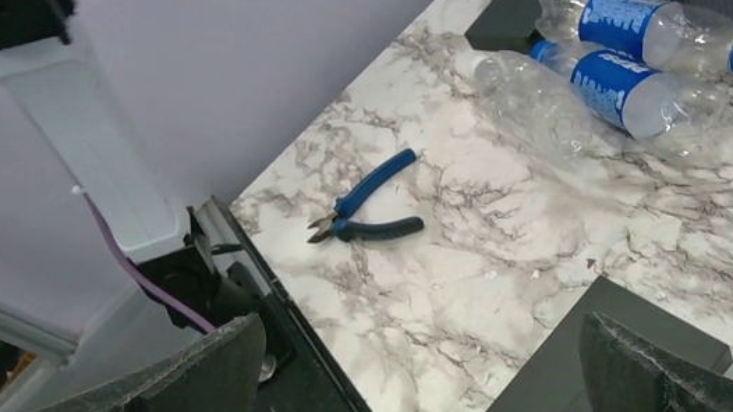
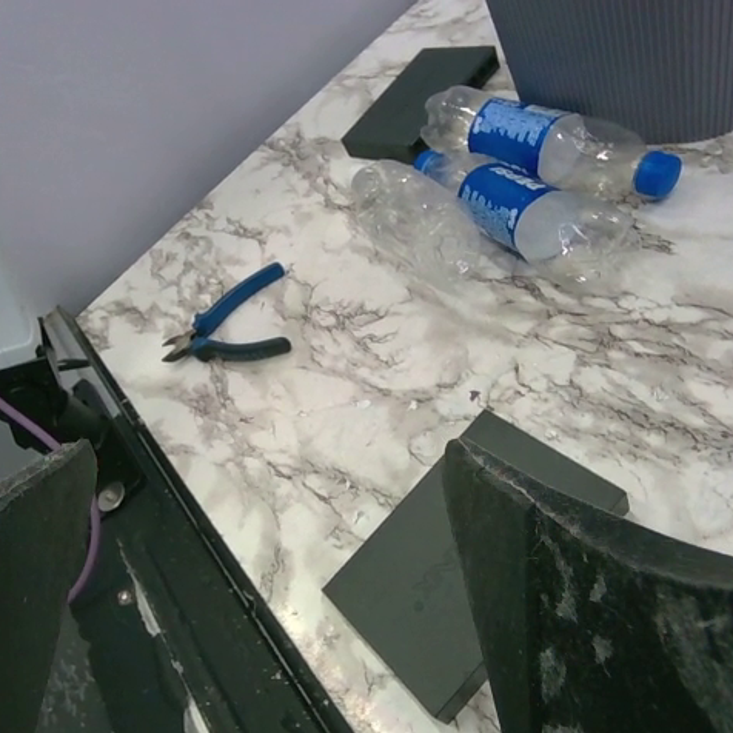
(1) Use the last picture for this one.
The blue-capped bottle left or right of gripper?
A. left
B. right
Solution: B.
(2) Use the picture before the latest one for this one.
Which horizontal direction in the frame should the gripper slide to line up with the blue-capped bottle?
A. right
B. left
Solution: A.
